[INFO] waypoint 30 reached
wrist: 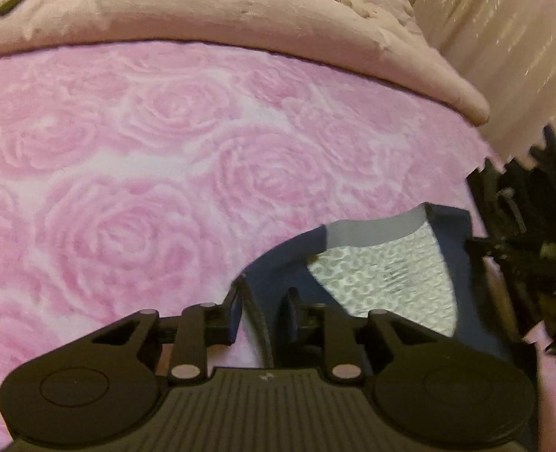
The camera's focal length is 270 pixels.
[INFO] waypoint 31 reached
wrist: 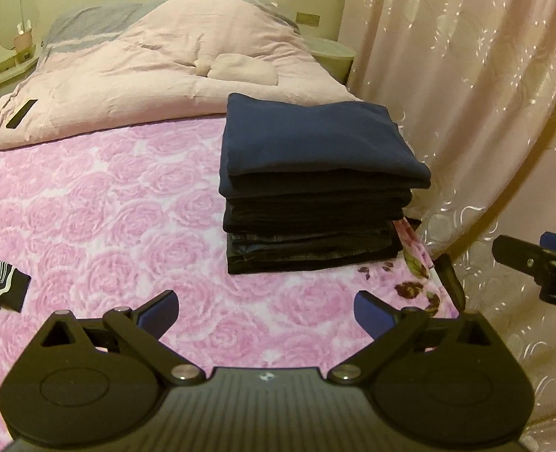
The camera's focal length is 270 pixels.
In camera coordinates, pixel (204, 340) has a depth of 17.4 in.
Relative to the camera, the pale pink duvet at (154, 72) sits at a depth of 30.3 in.
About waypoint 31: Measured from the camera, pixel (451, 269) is 46.8 in away.
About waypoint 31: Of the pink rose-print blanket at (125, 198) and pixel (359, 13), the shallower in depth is the pink rose-print blanket at (125, 198).
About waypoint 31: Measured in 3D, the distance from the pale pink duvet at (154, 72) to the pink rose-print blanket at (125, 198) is 19.0 in.
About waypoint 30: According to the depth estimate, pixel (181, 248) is 7.1 in from the camera.
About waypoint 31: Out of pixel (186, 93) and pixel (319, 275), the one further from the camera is pixel (186, 93).
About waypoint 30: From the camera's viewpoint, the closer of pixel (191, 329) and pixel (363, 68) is pixel (191, 329).
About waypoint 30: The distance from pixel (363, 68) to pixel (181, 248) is 18.2 in.
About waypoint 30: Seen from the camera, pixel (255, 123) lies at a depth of 10.7 in.
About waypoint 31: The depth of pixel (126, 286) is 18.9 in.
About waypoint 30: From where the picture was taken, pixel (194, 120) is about 9.7 in away.
